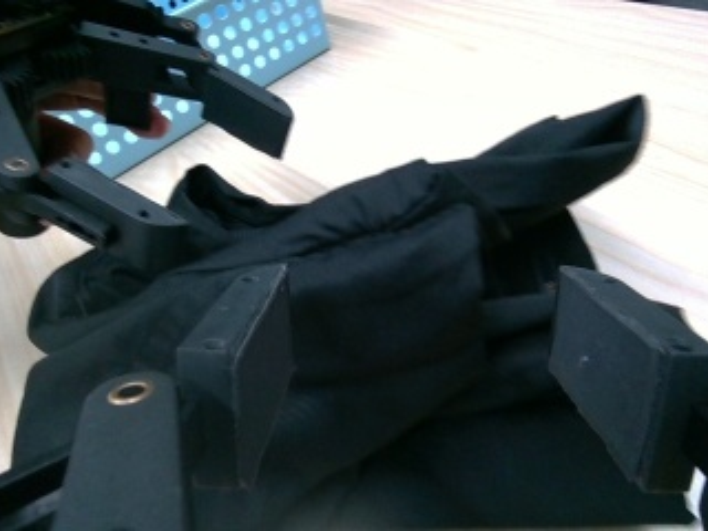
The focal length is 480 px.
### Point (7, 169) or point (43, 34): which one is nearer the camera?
point (7, 169)

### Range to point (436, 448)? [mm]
174

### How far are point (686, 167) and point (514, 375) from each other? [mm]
158

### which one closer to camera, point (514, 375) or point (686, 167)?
point (514, 375)

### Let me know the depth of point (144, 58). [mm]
199

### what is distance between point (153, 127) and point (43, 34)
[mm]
59

